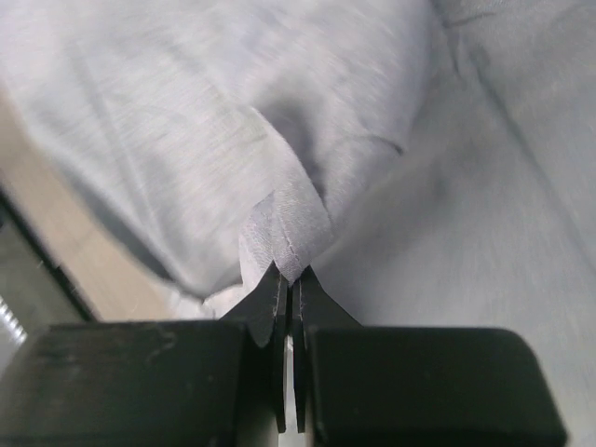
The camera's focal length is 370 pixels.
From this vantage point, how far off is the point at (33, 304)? Roughly 16.6in.
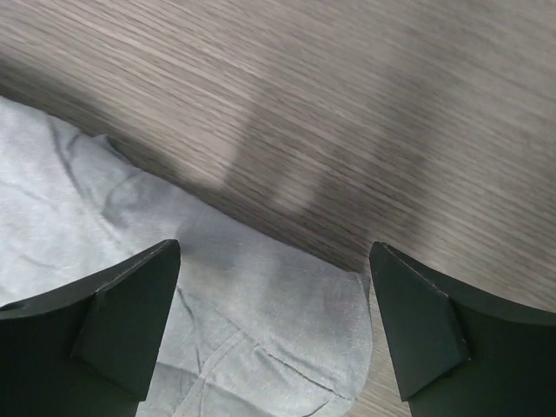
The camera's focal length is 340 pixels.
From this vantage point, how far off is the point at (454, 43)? Roughly 5.7in.
